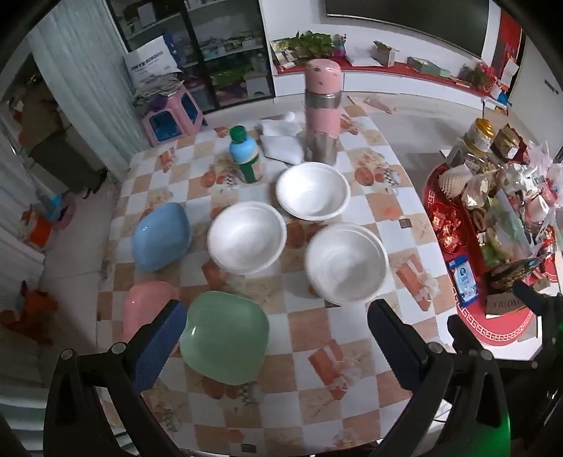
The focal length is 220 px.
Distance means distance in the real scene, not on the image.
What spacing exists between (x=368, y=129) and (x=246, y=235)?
0.421 m

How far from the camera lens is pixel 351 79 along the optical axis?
128.2 cm

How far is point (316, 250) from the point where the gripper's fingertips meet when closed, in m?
0.208

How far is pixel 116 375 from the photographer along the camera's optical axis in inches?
1.89

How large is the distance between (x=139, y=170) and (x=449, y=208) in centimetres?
96.6

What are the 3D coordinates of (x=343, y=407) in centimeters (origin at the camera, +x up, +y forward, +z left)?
(-26.3, 25.1, -10.6)

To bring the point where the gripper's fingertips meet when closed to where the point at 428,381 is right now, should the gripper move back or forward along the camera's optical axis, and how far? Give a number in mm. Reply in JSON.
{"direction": "back", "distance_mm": 84}

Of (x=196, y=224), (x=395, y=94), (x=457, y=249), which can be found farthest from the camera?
(x=395, y=94)

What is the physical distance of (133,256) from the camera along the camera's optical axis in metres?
0.406

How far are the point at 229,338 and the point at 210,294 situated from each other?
7.9 cm

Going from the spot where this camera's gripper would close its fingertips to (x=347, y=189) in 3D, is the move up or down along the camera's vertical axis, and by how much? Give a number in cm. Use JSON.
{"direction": "up", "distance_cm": 12.5}

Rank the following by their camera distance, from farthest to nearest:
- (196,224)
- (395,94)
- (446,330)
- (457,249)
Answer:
(395,94)
(457,249)
(196,224)
(446,330)

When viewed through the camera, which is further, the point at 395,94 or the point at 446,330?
the point at 395,94

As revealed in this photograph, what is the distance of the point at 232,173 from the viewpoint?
0.468 m

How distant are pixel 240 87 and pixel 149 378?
69.81 inches

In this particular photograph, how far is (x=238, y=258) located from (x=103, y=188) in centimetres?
179.0

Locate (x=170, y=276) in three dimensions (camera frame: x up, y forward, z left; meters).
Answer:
(-0.071, 0.379, 0.204)

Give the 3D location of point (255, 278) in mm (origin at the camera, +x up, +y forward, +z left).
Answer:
(-66, 360, 35)

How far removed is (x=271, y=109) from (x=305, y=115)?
4.436ft

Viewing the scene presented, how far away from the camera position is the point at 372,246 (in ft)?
1.066

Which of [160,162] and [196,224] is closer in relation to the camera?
[196,224]

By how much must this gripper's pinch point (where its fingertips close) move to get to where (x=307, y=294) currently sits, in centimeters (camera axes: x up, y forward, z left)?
(-5.3, 20.9, -5.1)

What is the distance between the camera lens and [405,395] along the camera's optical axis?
0.781ft

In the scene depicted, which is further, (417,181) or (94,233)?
(94,233)

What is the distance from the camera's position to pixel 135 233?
0.403 m

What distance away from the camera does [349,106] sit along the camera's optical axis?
0.535m

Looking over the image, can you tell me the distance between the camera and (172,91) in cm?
95.9
